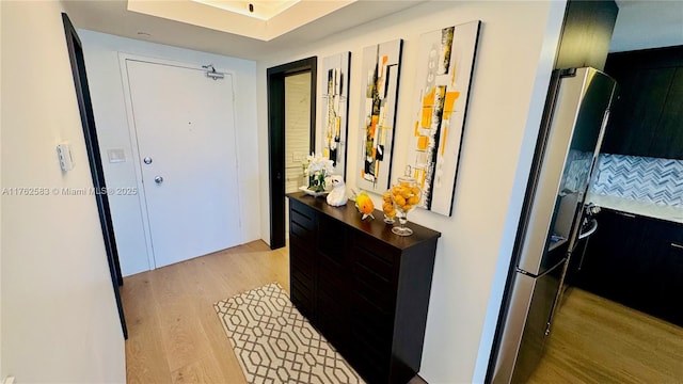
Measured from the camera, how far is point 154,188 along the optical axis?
2.76 meters

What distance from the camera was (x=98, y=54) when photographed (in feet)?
7.52

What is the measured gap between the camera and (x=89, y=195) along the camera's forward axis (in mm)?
1541

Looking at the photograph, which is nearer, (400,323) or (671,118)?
(400,323)

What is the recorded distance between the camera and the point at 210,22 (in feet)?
6.65

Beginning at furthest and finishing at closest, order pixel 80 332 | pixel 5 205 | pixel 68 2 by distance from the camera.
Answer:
pixel 68 2, pixel 80 332, pixel 5 205

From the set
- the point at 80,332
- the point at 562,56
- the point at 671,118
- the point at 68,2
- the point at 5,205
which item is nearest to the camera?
the point at 5,205

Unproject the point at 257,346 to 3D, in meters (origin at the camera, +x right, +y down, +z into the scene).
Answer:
(-0.61, 1.12, 2.00)

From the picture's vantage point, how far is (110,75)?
237cm

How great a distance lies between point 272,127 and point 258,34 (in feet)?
3.21

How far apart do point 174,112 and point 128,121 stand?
15.1 inches

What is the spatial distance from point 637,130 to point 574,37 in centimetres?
202

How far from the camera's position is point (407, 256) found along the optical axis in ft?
4.60

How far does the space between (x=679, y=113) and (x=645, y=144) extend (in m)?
0.31

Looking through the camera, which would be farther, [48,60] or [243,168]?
[243,168]

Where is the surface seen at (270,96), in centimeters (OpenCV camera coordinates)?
(-76, -102, 294)

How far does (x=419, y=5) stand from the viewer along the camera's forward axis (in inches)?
58.6

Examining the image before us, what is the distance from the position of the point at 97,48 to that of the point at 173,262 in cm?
212

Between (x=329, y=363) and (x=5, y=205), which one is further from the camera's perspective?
(x=329, y=363)

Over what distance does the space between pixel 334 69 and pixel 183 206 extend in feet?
7.13

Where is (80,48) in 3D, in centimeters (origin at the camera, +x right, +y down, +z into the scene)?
(-195, -107, 207)

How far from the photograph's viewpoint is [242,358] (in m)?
1.89

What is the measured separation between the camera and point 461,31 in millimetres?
1310
